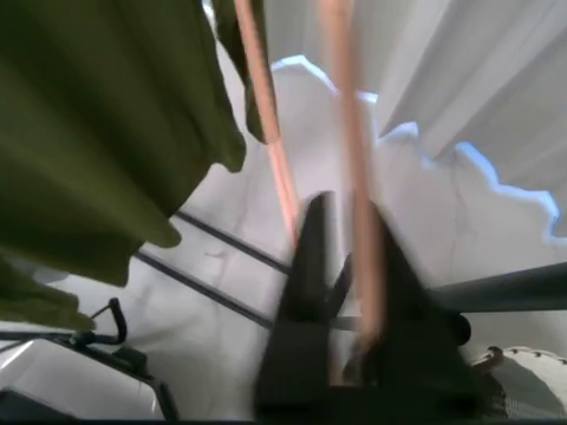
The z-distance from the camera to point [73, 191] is thirty-nine centimetres.
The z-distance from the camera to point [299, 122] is one hundred eighteen centimetres.
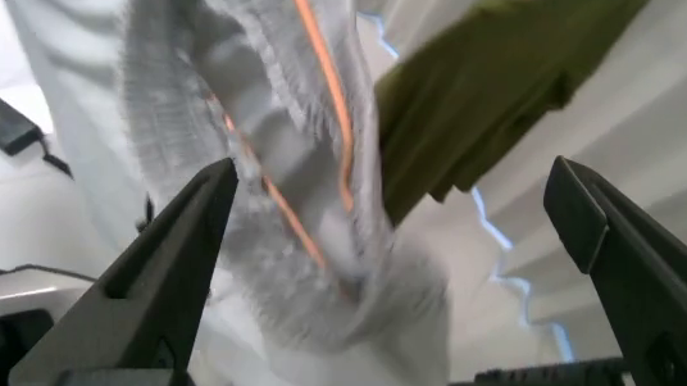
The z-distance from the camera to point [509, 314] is one hundred thirty-seven centimetres.
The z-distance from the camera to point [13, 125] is one hundred twelve centimetres.
